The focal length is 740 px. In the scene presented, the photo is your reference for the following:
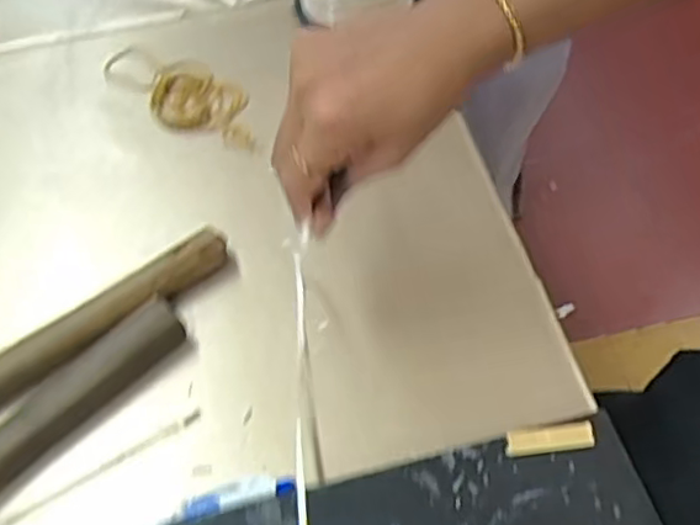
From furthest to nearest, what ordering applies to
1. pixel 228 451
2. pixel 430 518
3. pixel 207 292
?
pixel 207 292 > pixel 228 451 > pixel 430 518

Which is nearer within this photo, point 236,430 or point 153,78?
point 236,430

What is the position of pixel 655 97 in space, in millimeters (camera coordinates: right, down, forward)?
(550, -297, 1367)

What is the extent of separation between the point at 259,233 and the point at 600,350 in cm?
95.5

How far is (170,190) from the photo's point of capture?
482mm

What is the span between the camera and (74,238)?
0.456m

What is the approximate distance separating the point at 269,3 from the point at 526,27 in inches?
12.03

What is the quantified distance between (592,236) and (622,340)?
0.253 metres

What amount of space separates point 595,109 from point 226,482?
45.82 inches

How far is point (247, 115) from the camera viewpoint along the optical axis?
1.690 ft

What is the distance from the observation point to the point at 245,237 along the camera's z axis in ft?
1.497

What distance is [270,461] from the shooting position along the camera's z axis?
37.3 centimetres

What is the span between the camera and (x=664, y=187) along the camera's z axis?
4.788ft

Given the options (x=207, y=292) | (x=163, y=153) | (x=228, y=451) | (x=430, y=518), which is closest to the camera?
(x=430, y=518)

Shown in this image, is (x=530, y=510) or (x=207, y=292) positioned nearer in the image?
(x=530, y=510)

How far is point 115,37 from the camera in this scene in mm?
576

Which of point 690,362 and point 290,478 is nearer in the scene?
point 290,478

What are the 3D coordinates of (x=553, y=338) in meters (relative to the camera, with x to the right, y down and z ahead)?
(0.113, 0.042, 0.419)

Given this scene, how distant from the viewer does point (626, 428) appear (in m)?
0.471

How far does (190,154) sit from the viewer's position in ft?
1.649

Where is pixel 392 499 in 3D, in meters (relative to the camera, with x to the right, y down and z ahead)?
(0.019, 0.108, 0.341)

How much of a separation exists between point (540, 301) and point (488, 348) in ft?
0.144

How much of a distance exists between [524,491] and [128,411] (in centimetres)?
20.3
